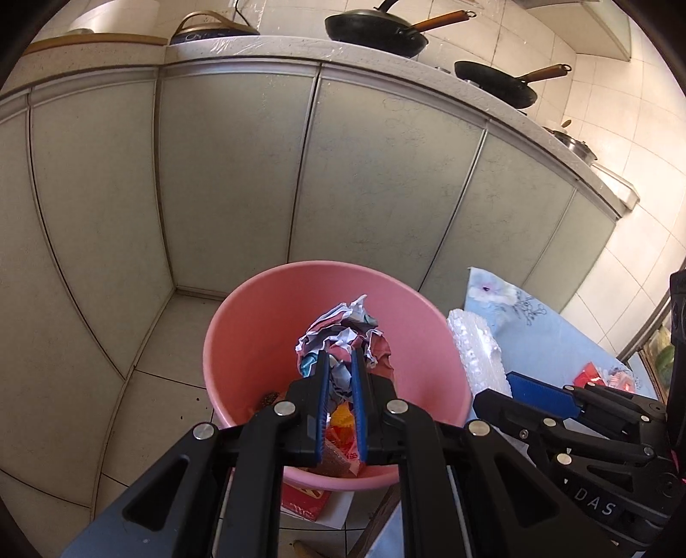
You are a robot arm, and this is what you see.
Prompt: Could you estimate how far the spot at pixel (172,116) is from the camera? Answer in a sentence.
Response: From the lens, the spot at pixel (172,116) is about 0.413 meters away.

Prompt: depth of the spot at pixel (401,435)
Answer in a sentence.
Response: The spot at pixel (401,435) appears at a camera distance of 0.064 meters.

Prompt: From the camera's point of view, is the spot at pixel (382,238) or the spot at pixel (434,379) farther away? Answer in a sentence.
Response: Measured from the camera, the farther of the spot at pixel (434,379) and the spot at pixel (382,238) is the spot at pixel (382,238).

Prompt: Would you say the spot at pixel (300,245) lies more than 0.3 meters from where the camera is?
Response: yes

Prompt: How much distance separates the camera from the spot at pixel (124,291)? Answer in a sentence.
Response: The image puts the spot at pixel (124,291) at a depth of 0.467 meters.

